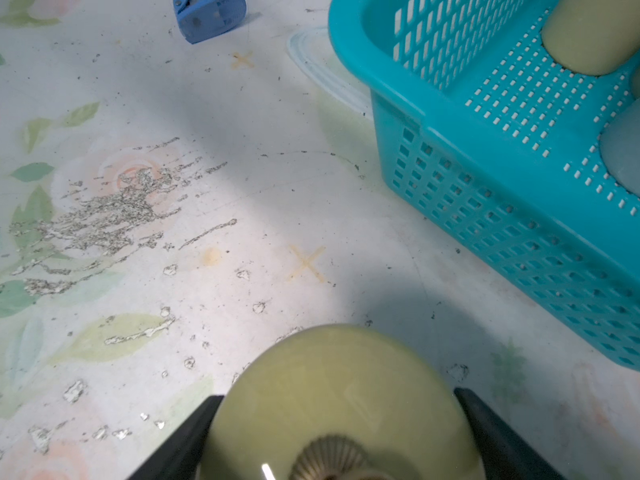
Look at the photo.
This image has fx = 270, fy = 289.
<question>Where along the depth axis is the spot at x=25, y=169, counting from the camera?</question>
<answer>approx. 20.4 cm</answer>
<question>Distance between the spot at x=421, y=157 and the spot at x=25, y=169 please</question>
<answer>approx. 27.4 cm</answer>
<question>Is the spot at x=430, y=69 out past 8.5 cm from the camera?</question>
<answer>yep</answer>
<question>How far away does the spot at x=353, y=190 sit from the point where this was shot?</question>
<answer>approx. 20.1 cm</answer>
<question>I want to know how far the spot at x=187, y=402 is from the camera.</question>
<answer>approx. 15.4 cm</answer>
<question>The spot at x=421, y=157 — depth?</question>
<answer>approx. 13.5 cm</answer>
